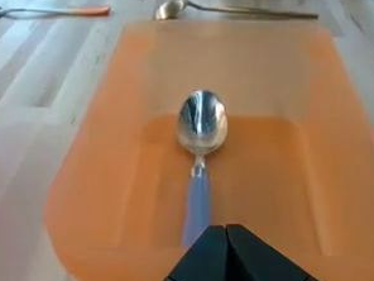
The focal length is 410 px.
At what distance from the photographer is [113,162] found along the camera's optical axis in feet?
0.73

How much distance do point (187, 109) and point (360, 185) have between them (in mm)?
130

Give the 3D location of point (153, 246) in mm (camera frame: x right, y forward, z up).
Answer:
(-17, 211, -55)

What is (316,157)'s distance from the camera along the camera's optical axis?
0.824ft

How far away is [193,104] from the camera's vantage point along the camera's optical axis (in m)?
0.28

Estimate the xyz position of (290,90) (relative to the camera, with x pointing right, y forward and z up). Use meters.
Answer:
(0.072, 0.288, 0.034)

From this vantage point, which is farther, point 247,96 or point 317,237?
point 247,96

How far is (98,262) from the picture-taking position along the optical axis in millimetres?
131

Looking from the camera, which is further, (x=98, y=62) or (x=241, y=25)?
(x=98, y=62)

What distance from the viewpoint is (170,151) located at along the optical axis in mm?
272

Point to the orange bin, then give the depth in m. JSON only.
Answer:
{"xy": [339, 106], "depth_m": 0.217}

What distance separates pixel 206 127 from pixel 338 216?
0.329ft

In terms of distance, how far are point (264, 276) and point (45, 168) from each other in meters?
0.22

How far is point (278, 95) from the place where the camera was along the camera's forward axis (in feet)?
0.96

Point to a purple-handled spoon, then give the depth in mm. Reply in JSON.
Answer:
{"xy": [201, 132], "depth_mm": 264}

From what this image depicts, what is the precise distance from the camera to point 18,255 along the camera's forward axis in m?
0.21

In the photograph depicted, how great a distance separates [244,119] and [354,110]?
109 millimetres

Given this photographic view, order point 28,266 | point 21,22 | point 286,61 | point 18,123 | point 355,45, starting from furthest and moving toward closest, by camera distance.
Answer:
point 21,22 → point 355,45 → point 18,123 → point 286,61 → point 28,266

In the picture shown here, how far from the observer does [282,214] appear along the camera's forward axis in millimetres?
226
